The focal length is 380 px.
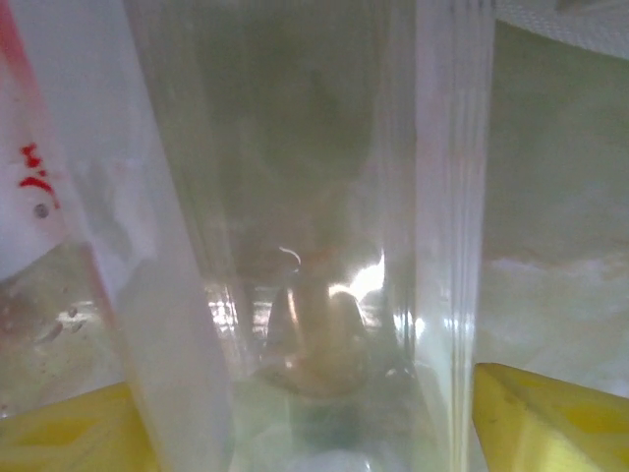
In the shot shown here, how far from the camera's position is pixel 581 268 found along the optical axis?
0.376 ft

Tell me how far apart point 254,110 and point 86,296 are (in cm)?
7.5

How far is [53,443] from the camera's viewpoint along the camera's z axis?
7.0cm

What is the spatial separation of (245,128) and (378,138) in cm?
3.4

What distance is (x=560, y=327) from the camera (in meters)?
0.12

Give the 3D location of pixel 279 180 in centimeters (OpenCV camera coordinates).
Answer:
(-1.0, -1.5, 10.3)

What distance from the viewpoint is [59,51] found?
8.6 cm

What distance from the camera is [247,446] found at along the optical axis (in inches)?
5.59

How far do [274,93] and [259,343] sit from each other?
2.99 inches

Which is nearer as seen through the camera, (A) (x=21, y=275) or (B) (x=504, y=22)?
(B) (x=504, y=22)

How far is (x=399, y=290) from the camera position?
11.6cm

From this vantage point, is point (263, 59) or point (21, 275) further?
point (21, 275)

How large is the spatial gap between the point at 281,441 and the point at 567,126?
0.14 m

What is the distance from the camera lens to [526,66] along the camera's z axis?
9.2 centimetres

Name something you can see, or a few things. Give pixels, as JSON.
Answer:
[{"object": "clear bottle", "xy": [314, 197]}]

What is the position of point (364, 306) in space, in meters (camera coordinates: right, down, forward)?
(0.014, 0.021, 0.118)

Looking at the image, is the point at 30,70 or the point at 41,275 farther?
the point at 41,275

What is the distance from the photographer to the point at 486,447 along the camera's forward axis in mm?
86
